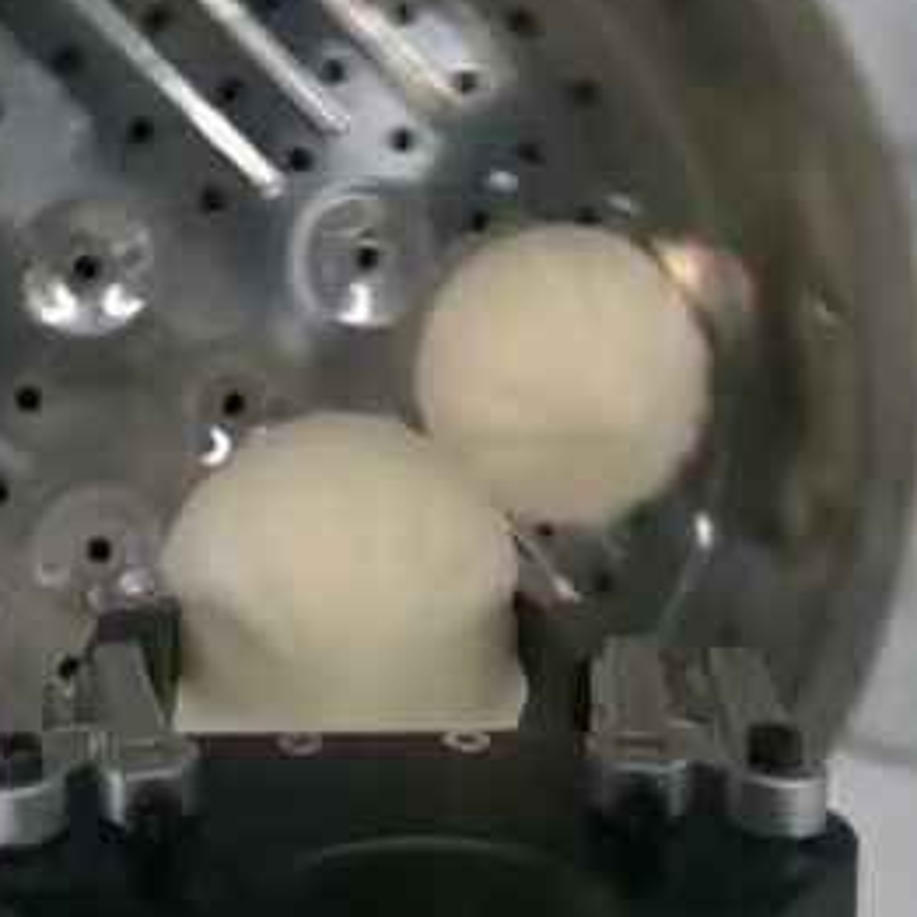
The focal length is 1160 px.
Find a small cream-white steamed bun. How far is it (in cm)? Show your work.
Position in the image: (561, 344)
Opposite edges: (459, 267), (674, 473)
Size in pixels = sqrt((674 - 459)**2 + (473 - 267)**2) = 298 px
Real size ~ 7.2 cm
Distance = focal length * real size / size in pixels = 1160 * 7.2 / 298 = 28.0 cm
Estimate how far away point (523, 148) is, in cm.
30.6
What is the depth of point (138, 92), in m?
0.280
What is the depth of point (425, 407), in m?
0.291
